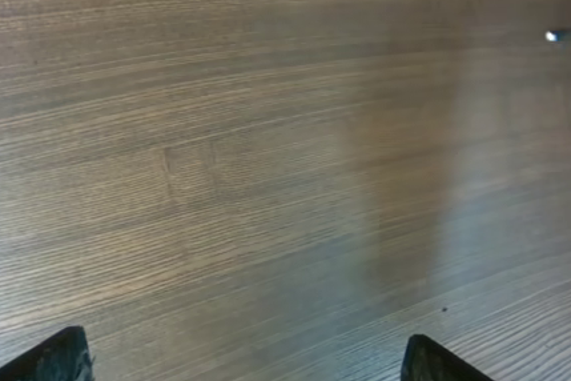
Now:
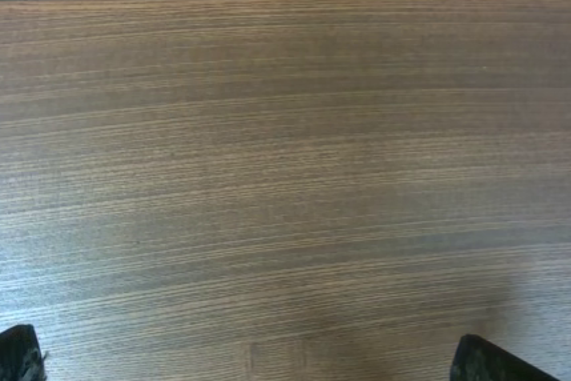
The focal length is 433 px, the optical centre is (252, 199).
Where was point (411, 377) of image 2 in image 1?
[300, 164]
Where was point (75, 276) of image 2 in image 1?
out of view
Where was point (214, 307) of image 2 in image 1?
[126, 119]
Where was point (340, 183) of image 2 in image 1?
[226, 2]
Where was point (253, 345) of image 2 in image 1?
[167, 150]
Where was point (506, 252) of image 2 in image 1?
[363, 62]
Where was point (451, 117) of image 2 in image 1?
out of view
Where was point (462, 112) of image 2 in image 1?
out of view
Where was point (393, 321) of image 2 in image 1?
[282, 121]
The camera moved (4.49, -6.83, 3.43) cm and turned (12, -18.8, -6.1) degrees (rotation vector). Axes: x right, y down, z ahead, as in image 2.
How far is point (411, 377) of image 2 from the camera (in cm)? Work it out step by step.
Match in image 1: (300, 164)
Lens distortion: small
Without the rotation = (300, 164) rotated by (-12, 18.8, 6.1) degrees = (455, 271)
Parallax in y = 271 - 377 = -106 px
Pixels from centre = 271 - 199 = 72 px
Depth = (focal length * move down - pixels from centre * move ahead) / parallax = (433 * (-6.83) - 72 * 3.43) / (-106) = (-2957.39 - 246.96) / (-106) = -3204.35 / (-106) = 30.2 cm
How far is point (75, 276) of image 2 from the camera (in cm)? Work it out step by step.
Match in image 1: out of view, so can't triangulate
Depth ≈ 29.9 cm
